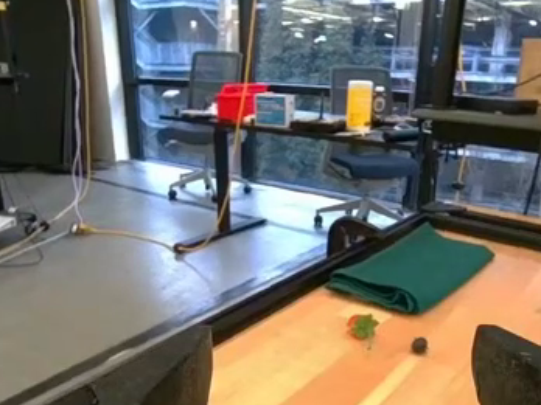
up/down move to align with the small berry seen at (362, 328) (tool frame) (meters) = down by 0.169
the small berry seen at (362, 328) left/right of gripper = right
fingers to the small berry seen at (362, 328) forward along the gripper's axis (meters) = 0.339
